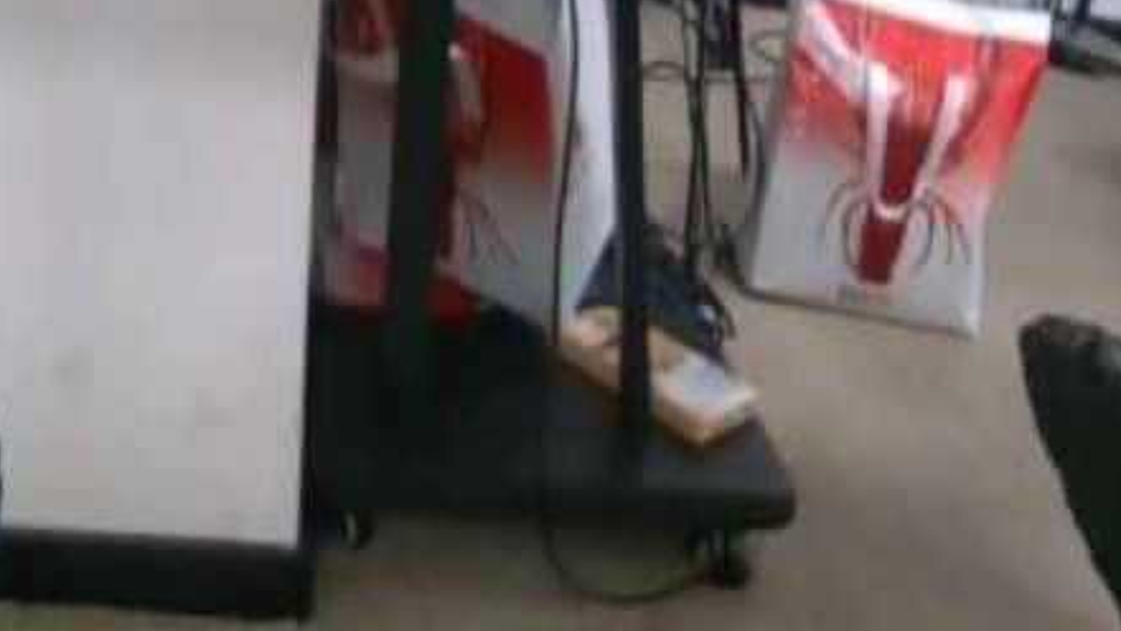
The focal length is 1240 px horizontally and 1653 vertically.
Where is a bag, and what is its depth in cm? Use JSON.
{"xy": [911, 85], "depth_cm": 145.3}
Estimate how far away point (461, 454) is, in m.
1.032
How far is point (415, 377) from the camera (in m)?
1.065
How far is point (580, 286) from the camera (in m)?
1.122
